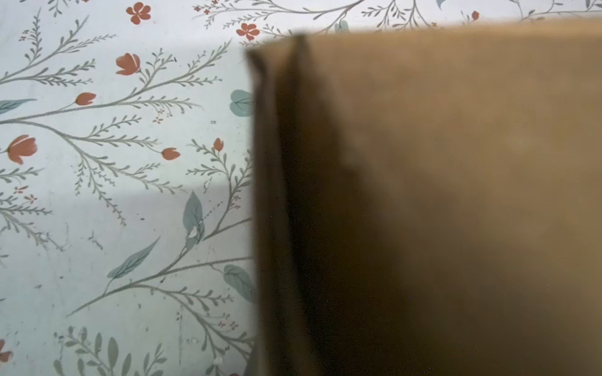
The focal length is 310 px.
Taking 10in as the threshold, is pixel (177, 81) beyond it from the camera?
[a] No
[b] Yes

a

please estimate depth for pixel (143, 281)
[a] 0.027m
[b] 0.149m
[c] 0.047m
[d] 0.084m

b

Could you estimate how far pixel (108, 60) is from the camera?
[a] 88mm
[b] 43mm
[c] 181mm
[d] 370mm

c

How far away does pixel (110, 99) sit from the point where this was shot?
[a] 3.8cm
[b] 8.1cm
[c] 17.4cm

c

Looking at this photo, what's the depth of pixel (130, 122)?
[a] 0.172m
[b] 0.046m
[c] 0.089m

a

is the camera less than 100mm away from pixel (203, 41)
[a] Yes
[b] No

b

